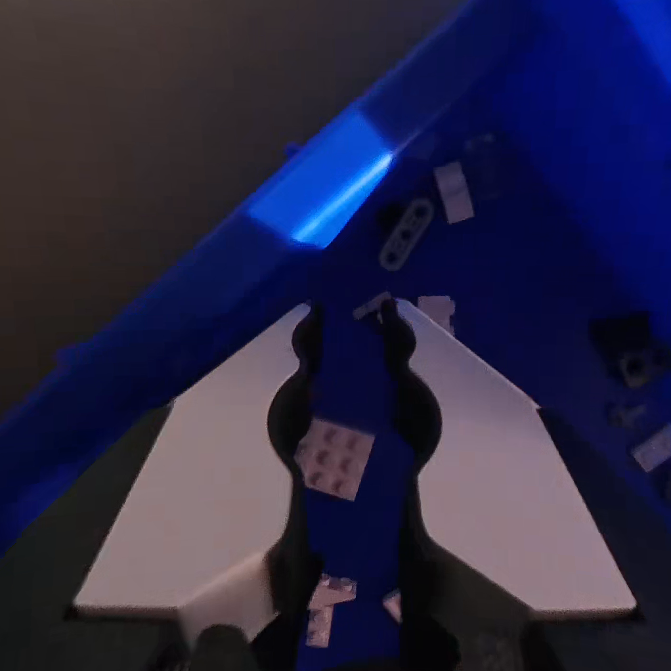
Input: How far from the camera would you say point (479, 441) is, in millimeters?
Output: 88 millimeters.
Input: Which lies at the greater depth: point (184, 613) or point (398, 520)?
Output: Point (398, 520).
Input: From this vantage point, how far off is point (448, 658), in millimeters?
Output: 179 millimeters.
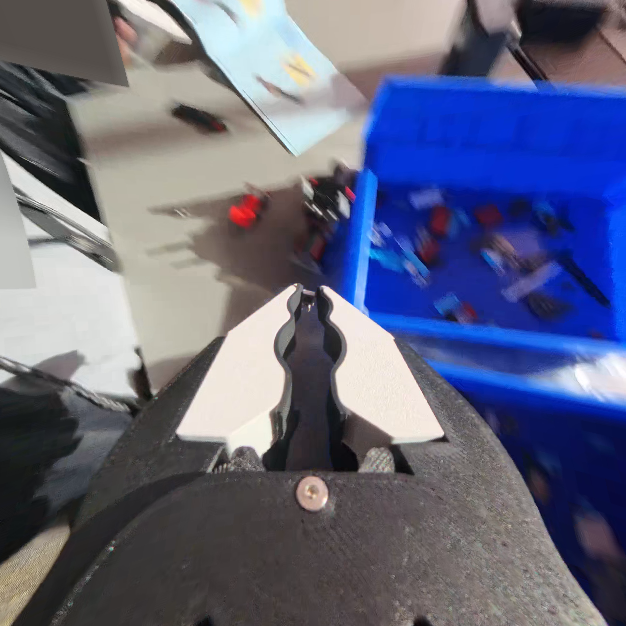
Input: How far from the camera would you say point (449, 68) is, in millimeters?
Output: 350 millimeters.
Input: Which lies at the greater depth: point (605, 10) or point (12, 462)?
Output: Point (605, 10).
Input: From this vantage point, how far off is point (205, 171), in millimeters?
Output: 345 millimeters.
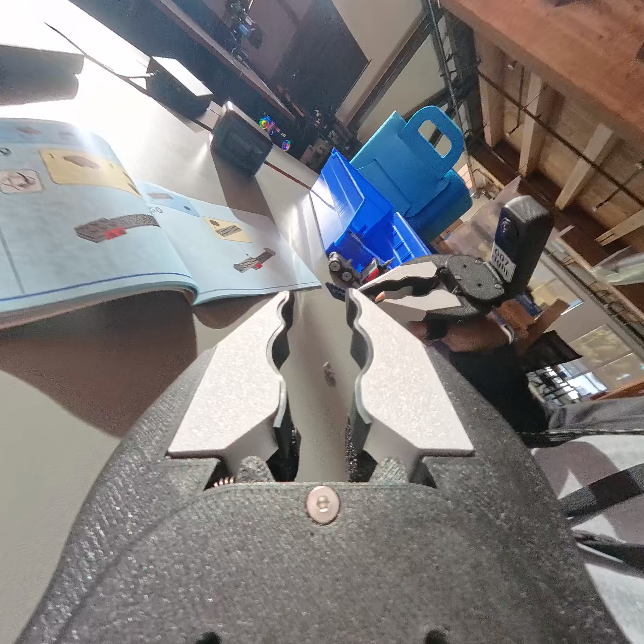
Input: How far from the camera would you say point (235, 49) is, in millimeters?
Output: 1977 millimeters.
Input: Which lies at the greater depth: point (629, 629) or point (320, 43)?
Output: Point (320, 43).
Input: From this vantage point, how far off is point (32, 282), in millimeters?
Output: 124 millimeters.
